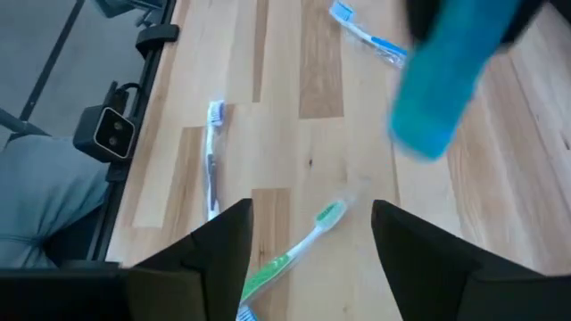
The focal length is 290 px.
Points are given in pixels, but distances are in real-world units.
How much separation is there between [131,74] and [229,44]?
1.436 metres

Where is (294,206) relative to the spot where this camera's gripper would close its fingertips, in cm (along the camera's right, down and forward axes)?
(-0.3, 2.1, 15.2)

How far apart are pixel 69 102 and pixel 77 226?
1217mm

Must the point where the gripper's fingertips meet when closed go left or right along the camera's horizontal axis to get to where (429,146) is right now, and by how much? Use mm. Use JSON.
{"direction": "right", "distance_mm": 39}

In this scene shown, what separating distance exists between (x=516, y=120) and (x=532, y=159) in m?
0.038

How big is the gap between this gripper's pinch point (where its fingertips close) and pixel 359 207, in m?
0.152

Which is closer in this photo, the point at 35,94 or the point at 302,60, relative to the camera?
the point at 302,60

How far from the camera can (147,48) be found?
39.3 cm

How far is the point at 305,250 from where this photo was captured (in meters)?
0.244

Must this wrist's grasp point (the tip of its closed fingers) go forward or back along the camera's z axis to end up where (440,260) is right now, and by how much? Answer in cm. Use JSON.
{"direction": "back", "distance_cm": 4.5}

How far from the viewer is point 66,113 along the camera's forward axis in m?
1.510

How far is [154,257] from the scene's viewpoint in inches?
2.53

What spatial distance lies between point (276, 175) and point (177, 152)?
0.115 m

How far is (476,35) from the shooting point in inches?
3.02

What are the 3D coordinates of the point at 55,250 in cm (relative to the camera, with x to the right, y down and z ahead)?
(-51.5, 19.5, 63.8)

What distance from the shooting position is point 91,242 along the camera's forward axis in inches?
11.23

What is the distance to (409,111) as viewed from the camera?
0.325ft

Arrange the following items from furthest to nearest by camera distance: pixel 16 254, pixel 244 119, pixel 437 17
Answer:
pixel 16 254
pixel 244 119
pixel 437 17

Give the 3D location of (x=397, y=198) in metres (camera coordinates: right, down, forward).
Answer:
(0.095, 0.031, 0.247)

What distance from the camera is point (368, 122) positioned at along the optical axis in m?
0.281

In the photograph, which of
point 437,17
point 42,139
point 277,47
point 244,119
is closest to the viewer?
point 437,17

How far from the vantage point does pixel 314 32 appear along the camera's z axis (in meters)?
0.344

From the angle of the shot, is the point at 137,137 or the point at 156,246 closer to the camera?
the point at 156,246

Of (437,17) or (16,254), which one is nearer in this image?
(437,17)

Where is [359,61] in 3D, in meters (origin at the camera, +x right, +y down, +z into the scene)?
(0.079, -0.111, 0.314)

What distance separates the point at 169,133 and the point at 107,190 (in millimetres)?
89

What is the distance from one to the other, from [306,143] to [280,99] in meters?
0.062
